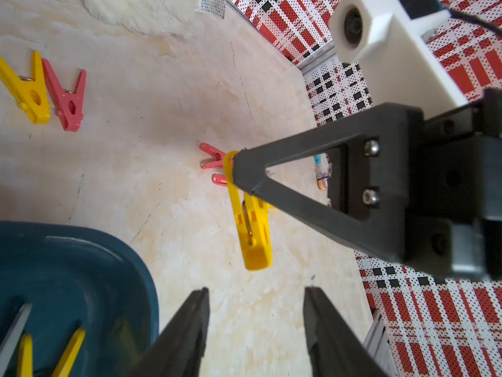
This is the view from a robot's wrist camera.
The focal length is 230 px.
**Question:** How far to go forward till I'm level with the yellow clothespin @ (29, 89)? No need to be exact. Don't use digits.
**Answer:** One hundred eight millimetres

**Question:** how much do we translate the arm in the plane at right angles to the fingers to target the yellow clothespin @ (29, 89)
No need to be exact. Don't use digits.
**Answer:** One hundred sixty-two millimetres to the left, sixty-three millimetres up

